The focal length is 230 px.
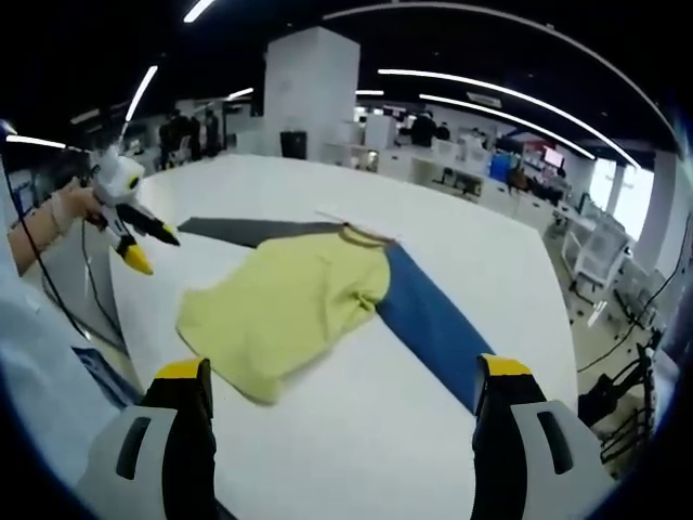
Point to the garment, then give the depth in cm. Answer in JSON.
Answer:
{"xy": [287, 303], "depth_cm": 33.5}

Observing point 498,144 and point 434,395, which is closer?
point 434,395

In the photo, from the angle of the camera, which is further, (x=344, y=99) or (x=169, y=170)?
(x=344, y=99)

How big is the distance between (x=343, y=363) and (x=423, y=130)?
4.626 meters

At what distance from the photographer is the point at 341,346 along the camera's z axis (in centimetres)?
28.4

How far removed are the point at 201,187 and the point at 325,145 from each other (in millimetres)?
2423

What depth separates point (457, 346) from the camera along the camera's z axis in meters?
0.281

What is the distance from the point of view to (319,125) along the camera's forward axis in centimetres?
270.8

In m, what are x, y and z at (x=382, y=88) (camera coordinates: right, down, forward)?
(1.042, -4.490, 4.675)

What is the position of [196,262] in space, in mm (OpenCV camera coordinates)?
(-303, 4, 409)

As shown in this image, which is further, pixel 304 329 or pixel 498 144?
pixel 498 144

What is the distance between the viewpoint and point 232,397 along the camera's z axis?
8.10 inches

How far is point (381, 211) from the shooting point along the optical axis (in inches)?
26.91

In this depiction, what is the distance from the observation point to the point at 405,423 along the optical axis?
0.645 ft

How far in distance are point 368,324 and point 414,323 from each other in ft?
0.221

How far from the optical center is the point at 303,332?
0.288 m

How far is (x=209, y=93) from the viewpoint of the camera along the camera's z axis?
382.6cm

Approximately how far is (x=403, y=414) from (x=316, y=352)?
0.412ft
